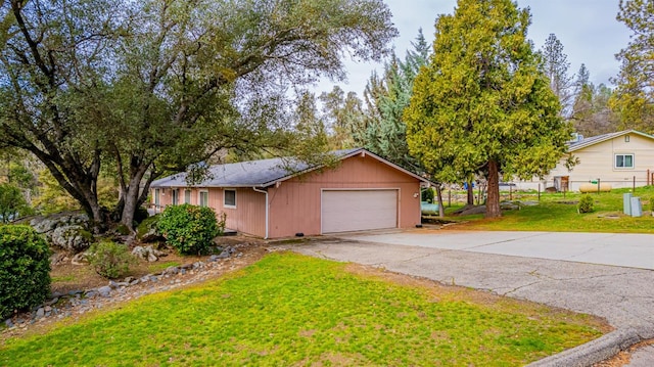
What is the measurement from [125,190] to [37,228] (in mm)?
2598

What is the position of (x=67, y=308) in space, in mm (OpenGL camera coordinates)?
(-4178, -2011, -6145)

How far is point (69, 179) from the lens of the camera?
11.7 meters

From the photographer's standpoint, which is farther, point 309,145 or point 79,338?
point 309,145

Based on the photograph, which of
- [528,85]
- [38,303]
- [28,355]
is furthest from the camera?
[528,85]

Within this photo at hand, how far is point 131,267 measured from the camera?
8492 mm

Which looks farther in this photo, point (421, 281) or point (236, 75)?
point (236, 75)

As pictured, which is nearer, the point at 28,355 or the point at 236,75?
the point at 28,355

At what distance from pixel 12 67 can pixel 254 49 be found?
5.98 m

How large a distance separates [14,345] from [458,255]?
8.44m

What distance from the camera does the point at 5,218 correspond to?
16203 mm

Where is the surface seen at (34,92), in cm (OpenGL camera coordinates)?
(-722, 224, -940)

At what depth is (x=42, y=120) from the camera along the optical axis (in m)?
9.72

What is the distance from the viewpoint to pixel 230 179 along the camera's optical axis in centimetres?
1666

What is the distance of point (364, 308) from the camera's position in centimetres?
541

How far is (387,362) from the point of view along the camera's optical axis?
379 cm

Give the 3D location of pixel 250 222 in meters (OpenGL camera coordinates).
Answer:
(-2.92, -1.49, -14.59)

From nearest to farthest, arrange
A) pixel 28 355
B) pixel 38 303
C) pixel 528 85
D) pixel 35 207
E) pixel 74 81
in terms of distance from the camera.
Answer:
pixel 28 355, pixel 38 303, pixel 74 81, pixel 528 85, pixel 35 207

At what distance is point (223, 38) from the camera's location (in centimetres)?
974

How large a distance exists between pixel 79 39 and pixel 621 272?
43.6 ft

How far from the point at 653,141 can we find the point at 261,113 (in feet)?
86.1

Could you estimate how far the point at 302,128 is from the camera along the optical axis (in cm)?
1182

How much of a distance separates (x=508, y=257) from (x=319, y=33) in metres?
7.60
